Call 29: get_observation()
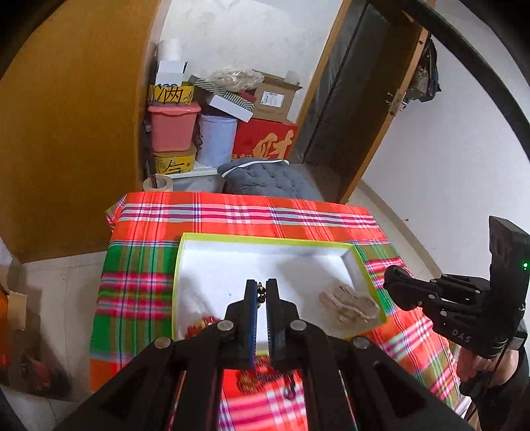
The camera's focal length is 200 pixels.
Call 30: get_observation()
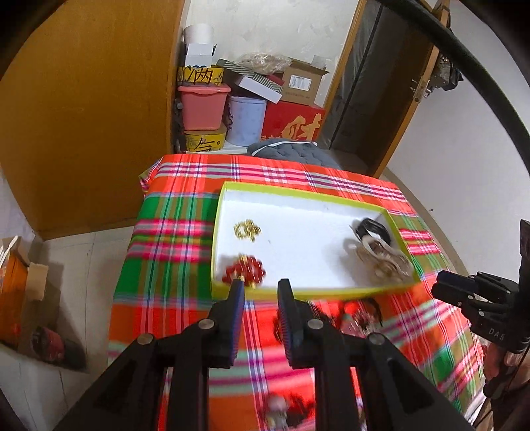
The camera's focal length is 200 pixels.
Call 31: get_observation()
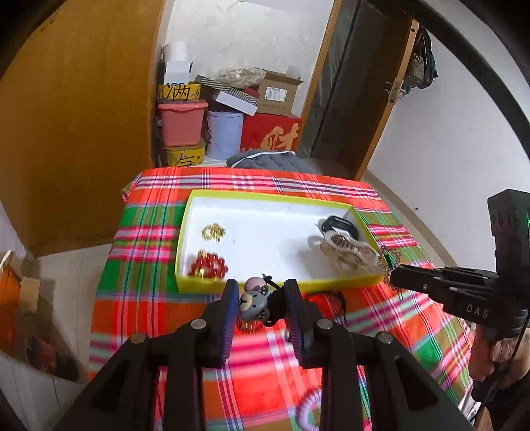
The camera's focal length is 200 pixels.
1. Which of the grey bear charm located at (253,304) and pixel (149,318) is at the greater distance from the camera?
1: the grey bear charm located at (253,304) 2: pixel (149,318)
2: pixel (149,318)
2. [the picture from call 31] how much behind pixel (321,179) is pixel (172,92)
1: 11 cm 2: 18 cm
2: 18 cm
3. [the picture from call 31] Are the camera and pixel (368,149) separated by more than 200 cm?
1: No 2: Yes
1: No
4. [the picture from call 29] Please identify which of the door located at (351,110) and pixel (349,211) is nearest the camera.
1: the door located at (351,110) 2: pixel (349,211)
2: pixel (349,211)
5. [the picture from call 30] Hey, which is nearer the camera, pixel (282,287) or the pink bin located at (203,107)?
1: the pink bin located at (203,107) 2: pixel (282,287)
2: pixel (282,287)
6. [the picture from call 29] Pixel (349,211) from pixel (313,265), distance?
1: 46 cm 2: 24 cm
2: 24 cm
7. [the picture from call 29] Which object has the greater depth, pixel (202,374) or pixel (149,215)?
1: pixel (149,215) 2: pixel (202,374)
1: pixel (149,215)
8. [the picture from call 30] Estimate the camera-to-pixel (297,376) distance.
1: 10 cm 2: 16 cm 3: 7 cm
2: 16 cm
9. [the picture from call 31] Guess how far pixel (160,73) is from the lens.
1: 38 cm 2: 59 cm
2: 59 cm
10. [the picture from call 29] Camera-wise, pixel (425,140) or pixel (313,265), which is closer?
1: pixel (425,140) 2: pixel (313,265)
2: pixel (313,265)
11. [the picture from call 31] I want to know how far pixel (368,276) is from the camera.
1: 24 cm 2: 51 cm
1: 24 cm
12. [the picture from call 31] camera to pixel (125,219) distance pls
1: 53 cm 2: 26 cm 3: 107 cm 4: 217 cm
2: 26 cm
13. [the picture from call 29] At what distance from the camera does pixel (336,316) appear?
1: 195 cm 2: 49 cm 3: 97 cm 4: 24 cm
4: 24 cm
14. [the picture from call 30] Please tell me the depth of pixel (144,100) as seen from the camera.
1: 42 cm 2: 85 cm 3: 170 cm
1: 42 cm
